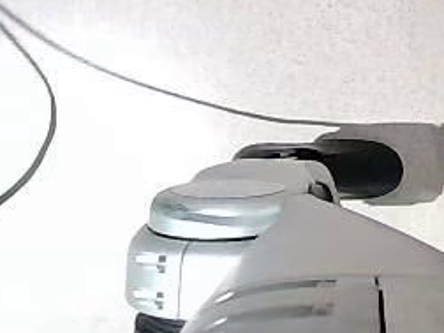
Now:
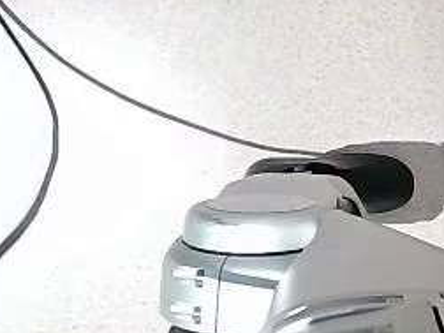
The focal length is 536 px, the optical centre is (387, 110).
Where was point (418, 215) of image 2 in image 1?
[417, 196]
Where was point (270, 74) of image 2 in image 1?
[251, 62]
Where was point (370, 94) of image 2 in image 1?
[354, 75]
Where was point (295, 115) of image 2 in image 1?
[279, 101]
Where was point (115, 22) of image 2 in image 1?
[92, 20]
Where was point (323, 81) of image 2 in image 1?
[305, 66]
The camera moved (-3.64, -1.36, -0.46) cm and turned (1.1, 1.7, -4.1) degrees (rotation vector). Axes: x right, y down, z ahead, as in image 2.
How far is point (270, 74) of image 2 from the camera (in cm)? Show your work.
Match in image 1: (251, 62)
Lens distortion: small
With the camera's turn undone = (251, 62) rotated by (-1.1, -1.7, 4.1) degrees = (238, 62)
Disparity in x = 238 - 270 = -32 px
Pixels from centre = 238 - 387 = -149 px
Depth = (focal length * move right - pixels from centre * move ahead) / disparity = (536 * (-3.64) - (-149) * (-0.46)) / (-32) = (-1951.04 - 68.54) / (-32) = -2019.58 / (-32) = 63.1 cm
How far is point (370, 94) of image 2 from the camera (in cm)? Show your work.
Match in image 1: (354, 75)
Lens distortion: small
With the camera's turn undone = (354, 75) rotated by (-1.1, -1.7, 4.1) degrees = (340, 82)
Disparity in x = 340 - 370 = -30 px
Pixels from centre = 340 - 387 = -47 px
Depth = (focal length * move right - pixels from centre * move ahead) / disparity = (536 * (-3.64) - (-47) * (-0.46)) / (-30) = (-1951.04 - 21.62) / (-30) = -1972.66 / (-30) = 65.8 cm
